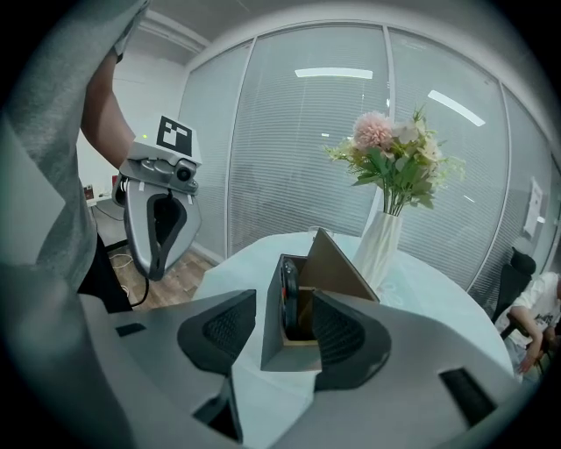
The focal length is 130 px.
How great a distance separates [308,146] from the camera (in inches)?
29.58

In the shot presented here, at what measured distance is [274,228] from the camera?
3.300 feet

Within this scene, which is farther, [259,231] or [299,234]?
[259,231]

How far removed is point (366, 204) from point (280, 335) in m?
0.819

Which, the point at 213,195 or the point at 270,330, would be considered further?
the point at 213,195

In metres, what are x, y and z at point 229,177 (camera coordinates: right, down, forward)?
(-0.446, -0.422, 1.061)

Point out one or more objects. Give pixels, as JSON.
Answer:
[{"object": "container", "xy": [279, 346]}, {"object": "remote", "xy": [288, 295]}]

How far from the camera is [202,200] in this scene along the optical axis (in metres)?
1.277

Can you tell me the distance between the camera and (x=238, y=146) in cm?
94.8

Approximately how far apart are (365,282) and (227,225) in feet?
4.109

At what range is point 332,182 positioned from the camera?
29.72 inches

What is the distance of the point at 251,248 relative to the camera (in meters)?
0.441

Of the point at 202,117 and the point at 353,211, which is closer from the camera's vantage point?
the point at 353,211

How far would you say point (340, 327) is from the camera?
0.199 ft

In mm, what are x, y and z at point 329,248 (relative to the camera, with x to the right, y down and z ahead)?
(65, 30, 171)

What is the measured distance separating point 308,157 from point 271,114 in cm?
43.8

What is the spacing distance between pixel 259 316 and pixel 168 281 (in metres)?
1.358

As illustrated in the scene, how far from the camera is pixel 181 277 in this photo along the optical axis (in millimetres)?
1091
